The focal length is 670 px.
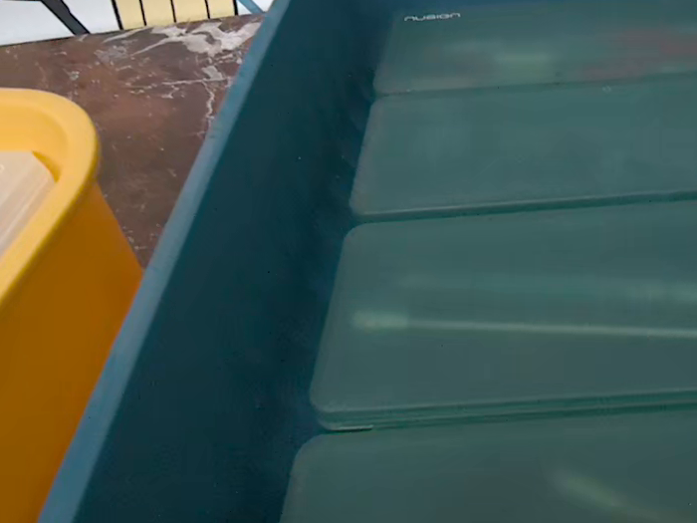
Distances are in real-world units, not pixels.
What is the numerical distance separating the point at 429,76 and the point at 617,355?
0.156 metres

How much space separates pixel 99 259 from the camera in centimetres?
23.6

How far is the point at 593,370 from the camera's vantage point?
179 mm

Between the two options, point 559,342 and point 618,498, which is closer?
point 618,498

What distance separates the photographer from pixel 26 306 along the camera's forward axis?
0.678ft

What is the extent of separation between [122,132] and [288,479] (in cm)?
23.3

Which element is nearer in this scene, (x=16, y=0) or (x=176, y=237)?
(x=176, y=237)

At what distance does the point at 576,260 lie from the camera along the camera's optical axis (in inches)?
8.05

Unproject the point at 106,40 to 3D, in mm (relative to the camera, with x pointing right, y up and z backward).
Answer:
(-131, 121, -444)

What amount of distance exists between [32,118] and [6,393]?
0.098 meters

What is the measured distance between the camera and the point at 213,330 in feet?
0.620

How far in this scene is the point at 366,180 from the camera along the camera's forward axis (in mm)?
252

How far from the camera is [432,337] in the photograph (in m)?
0.201

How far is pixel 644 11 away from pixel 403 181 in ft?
0.499

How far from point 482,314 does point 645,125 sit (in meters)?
0.103

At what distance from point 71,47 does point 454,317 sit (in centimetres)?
33.1

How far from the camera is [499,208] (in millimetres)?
229

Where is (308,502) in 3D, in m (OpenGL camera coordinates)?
(-0.007, -0.056, -0.179)

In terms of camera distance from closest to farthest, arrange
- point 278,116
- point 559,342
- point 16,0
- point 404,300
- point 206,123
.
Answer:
point 559,342, point 404,300, point 278,116, point 206,123, point 16,0

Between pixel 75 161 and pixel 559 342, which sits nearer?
pixel 559 342

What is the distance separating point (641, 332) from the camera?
0.595 feet

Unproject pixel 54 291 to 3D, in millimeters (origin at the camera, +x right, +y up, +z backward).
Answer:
(-76, -7, -217)

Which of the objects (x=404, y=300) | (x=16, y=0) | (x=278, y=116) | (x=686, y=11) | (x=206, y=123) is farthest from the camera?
(x=16, y=0)
